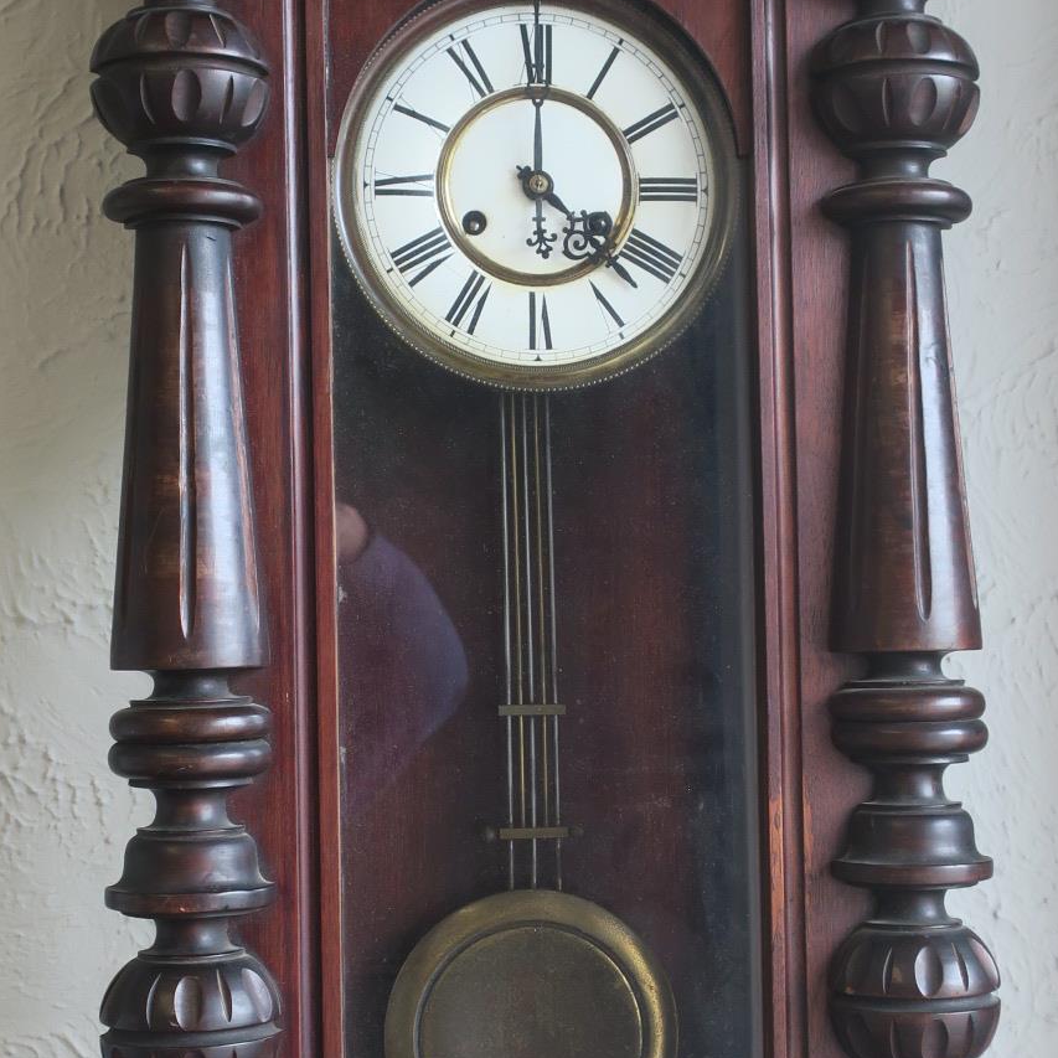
Prompt: If I drew a straight line from the brass pendulum rod at (531, 645) to the white clock dial at (533, 185), how long would it be, in mm?
Response: 208 mm

Prompt: Looking at this photo, what's the depth of the spot at pixel (70, 231), in mm?
Response: 1248 mm

Prompt: Given 2000 mm, is the mahogany clock case nearer the camera than that?
Response: Yep

